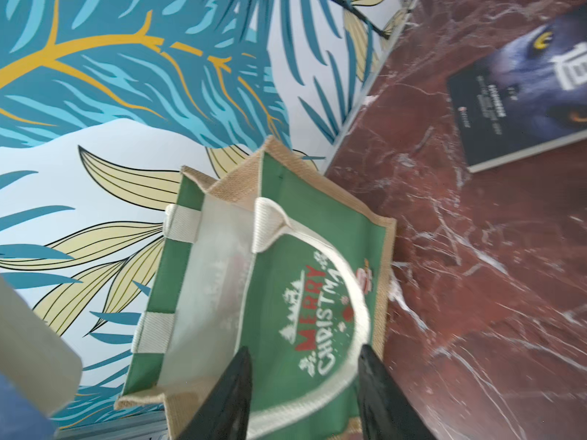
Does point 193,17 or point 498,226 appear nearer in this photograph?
point 498,226

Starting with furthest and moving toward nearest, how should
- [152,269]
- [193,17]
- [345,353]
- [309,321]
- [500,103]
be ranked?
[152,269] > [193,17] > [500,103] > [345,353] > [309,321]

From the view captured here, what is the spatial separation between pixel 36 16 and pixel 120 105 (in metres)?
0.10

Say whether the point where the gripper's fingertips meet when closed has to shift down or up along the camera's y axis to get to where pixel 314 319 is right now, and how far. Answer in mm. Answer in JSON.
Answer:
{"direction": "down", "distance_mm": 42}

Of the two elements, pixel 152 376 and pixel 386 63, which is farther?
pixel 386 63

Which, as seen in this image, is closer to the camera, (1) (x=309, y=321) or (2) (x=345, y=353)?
(1) (x=309, y=321)

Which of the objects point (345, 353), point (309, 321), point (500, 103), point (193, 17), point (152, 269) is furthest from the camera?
point (152, 269)

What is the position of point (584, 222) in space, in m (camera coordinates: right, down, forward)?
(0.277, 0.003, 0.224)

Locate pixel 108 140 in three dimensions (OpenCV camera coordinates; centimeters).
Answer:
(-24.5, -9.8, 33.7)

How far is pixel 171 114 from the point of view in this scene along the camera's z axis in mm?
364

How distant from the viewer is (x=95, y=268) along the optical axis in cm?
39.4

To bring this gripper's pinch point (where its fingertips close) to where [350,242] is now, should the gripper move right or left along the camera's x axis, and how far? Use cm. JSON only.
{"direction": "right", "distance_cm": 6.3}

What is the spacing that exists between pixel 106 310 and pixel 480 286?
0.55 m

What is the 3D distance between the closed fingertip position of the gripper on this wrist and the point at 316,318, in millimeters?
157

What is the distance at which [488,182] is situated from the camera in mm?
288

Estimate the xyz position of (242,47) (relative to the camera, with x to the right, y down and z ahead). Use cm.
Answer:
(-7.7, -24.7, 37.9)

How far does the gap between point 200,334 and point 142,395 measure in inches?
3.07

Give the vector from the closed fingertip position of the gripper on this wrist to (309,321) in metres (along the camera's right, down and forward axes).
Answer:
(0.011, 0.042, 0.144)

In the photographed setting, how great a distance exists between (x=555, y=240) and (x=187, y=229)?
394mm

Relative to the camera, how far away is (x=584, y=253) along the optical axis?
21.9 centimetres

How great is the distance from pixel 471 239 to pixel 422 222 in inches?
2.35

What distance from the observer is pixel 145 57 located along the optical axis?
1.056ft

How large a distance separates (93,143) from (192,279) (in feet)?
0.69

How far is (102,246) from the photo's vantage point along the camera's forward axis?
38.6 centimetres

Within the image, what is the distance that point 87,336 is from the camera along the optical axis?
0.43m

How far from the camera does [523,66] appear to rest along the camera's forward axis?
285 millimetres

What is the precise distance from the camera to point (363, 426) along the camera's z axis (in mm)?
87
